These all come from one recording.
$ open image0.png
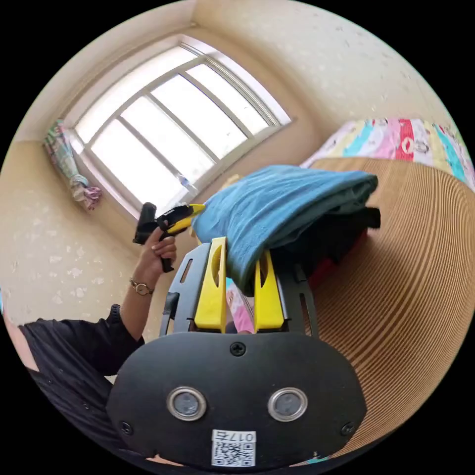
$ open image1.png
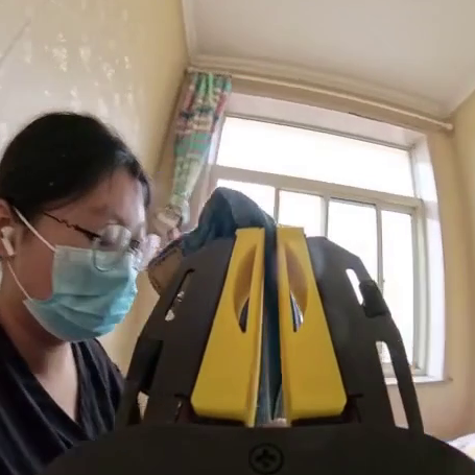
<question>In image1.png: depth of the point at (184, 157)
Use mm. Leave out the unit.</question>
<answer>1930</answer>
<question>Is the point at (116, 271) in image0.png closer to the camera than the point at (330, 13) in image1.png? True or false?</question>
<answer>True.</answer>
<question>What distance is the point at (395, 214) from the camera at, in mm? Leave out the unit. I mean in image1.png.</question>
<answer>2251</answer>
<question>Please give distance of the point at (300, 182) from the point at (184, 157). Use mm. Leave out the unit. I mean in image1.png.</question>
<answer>954</answer>
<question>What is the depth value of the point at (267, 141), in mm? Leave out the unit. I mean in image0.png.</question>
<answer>1101</answer>
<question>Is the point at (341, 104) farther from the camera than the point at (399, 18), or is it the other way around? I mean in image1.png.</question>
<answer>point at (341, 104)</answer>
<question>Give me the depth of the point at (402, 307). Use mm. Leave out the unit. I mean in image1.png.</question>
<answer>2037</answer>
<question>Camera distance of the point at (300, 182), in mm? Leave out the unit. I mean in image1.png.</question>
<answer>2297</answer>
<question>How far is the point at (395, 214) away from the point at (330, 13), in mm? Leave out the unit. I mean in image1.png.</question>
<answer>1695</answer>
